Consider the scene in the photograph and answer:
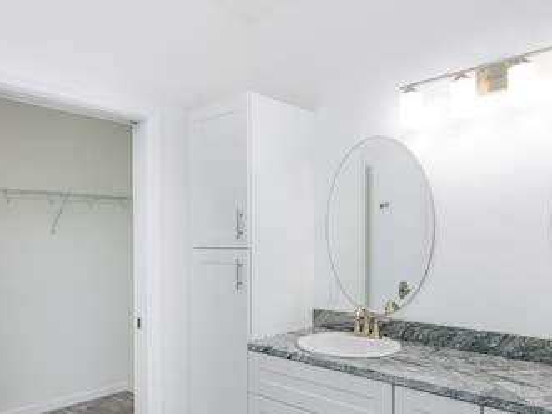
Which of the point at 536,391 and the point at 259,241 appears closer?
the point at 536,391

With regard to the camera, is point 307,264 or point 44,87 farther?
point 307,264

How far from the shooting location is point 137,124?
261 cm

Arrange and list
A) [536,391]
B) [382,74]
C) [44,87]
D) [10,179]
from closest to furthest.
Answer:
[536,391] → [44,87] → [382,74] → [10,179]

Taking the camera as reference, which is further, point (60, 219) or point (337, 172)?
point (60, 219)

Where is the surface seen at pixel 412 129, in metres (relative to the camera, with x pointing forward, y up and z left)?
(2.40, 0.39, -0.70)

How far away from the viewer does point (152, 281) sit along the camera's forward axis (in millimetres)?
2510

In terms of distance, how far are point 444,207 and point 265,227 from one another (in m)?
0.91

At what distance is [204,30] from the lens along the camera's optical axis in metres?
2.97

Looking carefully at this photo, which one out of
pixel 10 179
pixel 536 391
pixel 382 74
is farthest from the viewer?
pixel 10 179

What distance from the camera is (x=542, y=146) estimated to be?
199cm

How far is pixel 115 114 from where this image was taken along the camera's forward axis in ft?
8.07

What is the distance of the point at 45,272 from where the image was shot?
3.65 m

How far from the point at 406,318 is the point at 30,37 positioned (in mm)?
2266

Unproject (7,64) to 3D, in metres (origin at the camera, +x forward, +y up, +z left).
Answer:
(2.04, 0.62, 1.19)

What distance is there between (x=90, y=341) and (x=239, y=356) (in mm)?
2147

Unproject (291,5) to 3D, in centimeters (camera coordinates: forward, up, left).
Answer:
(301, 126, -9)

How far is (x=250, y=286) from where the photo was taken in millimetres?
2336

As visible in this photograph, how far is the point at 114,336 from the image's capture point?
4032mm

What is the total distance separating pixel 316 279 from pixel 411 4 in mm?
1563

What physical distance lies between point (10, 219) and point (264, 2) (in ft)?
8.17

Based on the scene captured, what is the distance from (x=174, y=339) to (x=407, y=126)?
1757mm

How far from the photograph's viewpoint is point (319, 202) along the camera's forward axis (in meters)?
2.74
